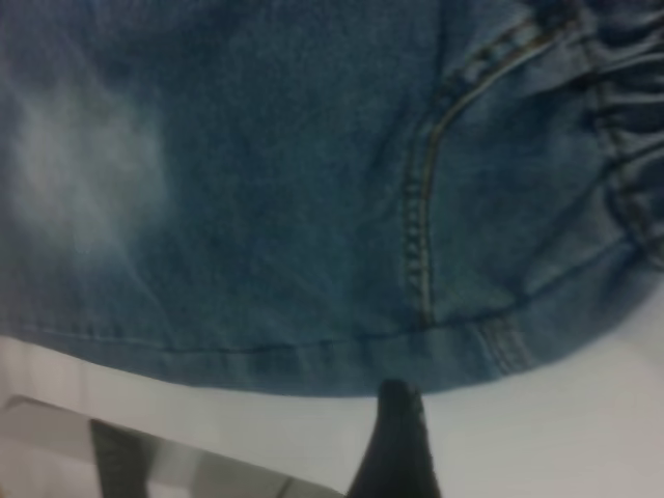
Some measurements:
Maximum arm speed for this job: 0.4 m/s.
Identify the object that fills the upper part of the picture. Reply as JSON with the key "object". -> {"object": "blue denim garment"}
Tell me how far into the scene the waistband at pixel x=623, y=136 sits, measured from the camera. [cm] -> 20.6 cm.
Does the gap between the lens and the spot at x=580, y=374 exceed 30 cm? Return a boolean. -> False
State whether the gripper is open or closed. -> It isn't clear from this view whether the gripper is open or closed.
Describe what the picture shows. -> A blurry close-up shows a piece of blue denim clothing with visible stitching and a gathered edge lying on a white surface, with parts of a gripper at the bottom.
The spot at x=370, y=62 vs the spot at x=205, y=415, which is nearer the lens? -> The spot at x=370, y=62.
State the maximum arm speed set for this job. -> 0.4 m/s
